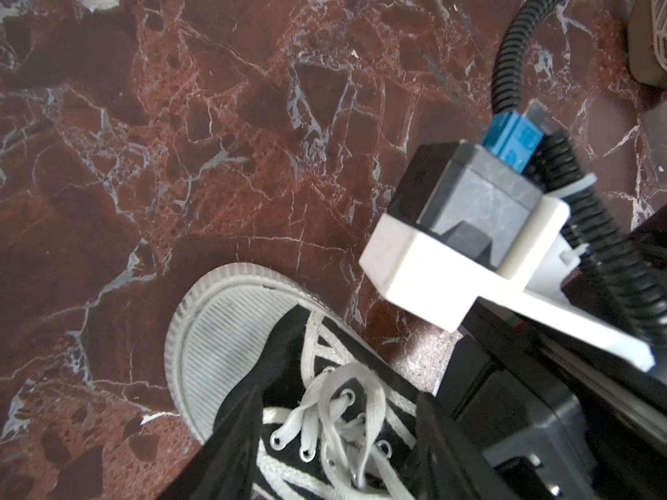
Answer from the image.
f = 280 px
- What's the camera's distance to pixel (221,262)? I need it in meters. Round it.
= 0.18
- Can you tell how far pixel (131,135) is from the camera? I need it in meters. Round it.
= 0.17
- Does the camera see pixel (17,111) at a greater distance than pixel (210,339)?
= yes
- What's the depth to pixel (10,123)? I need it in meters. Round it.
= 0.16
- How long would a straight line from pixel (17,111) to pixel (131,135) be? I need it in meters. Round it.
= 0.06
